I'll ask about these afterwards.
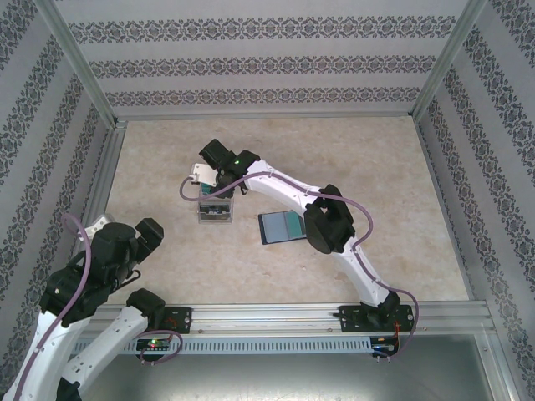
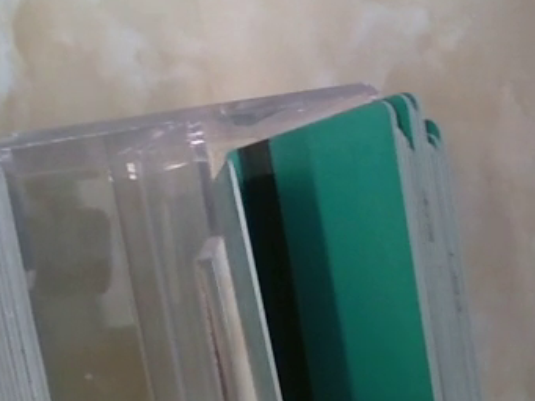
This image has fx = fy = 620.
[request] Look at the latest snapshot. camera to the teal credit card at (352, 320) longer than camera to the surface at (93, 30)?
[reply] no
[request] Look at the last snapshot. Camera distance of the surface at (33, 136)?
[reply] roughly 163 mm
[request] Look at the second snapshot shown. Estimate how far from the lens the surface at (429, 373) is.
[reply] roughly 94 mm
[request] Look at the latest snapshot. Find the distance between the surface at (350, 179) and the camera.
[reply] roughly 105 mm
